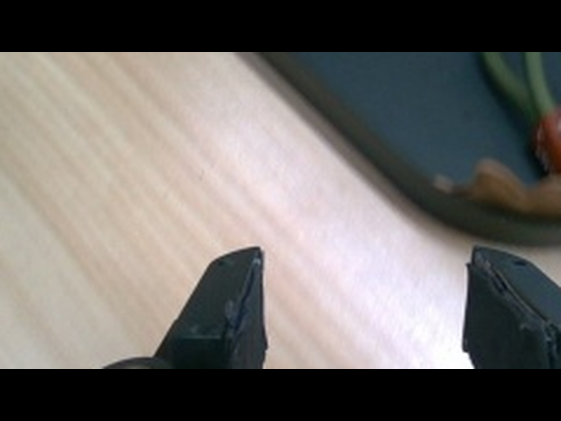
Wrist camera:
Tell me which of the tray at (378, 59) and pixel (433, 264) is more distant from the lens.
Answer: The tray at (378, 59).
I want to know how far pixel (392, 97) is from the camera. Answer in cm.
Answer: 24.4 cm.
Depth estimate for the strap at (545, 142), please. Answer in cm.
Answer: 21.8 cm.
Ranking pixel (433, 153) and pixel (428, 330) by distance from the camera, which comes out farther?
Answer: Pixel (433, 153).
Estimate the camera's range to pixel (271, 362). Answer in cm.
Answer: 20.1 cm.
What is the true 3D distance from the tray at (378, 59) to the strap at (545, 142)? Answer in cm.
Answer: 8.8 cm.
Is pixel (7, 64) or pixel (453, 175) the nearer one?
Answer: Pixel (453, 175).
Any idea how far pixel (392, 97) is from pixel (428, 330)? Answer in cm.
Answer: 11.1 cm.
